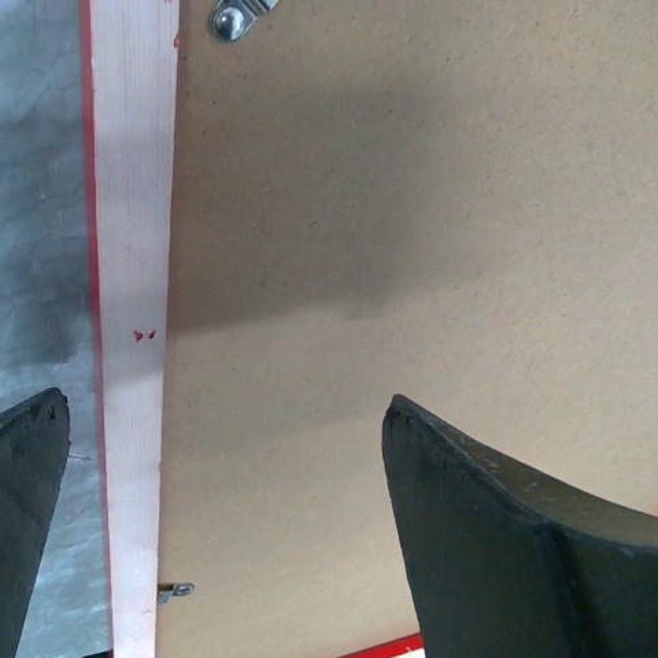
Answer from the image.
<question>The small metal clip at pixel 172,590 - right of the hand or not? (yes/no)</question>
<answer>No</answer>
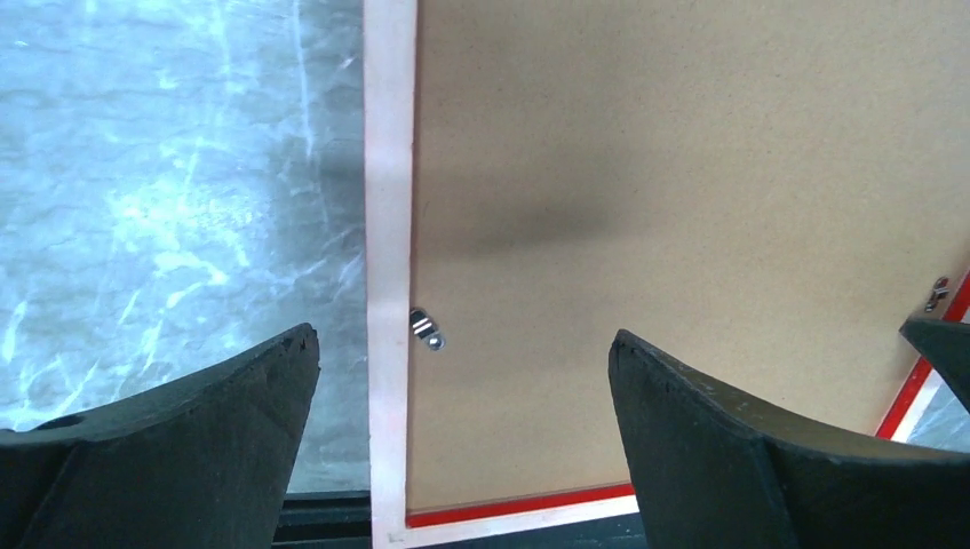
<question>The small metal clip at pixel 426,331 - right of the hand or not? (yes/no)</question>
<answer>No</answer>
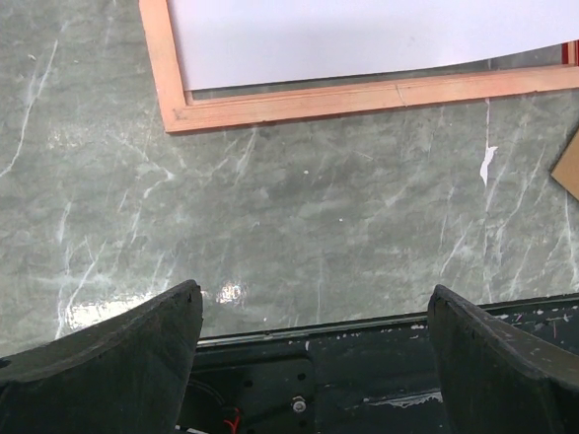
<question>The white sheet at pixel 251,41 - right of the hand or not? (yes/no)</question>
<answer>No</answer>
